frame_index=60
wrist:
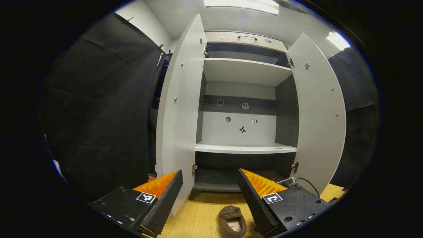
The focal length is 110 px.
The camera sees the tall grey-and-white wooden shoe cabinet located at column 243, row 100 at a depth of 730 mm.
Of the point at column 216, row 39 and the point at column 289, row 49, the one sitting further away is the point at column 216, row 39.
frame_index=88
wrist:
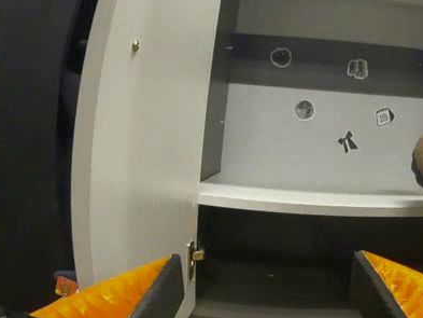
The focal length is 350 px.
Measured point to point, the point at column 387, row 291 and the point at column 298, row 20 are 703 mm apart.
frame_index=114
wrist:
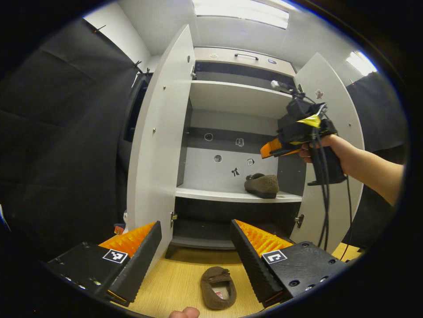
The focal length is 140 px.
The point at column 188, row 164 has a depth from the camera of 750 mm.
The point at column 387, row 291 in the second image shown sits 110 mm from the camera.
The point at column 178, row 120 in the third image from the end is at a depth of 256 mm.
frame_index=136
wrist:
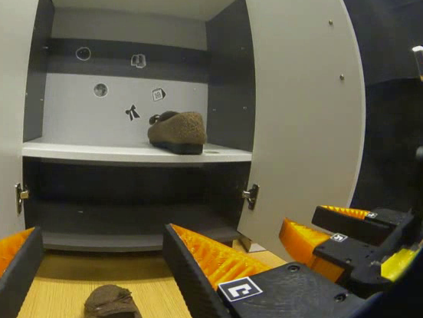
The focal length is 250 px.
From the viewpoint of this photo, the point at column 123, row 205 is 592 mm away.
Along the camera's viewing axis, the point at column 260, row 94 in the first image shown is 717 mm out.
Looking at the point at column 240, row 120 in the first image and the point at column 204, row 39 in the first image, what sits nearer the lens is the point at column 204, row 39 in the first image.
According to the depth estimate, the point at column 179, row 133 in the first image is 265 mm from the camera.
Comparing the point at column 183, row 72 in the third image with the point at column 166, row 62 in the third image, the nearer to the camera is the point at column 166, row 62 in the third image.
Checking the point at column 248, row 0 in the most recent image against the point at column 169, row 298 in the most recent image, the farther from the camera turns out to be the point at column 248, row 0 in the most recent image.
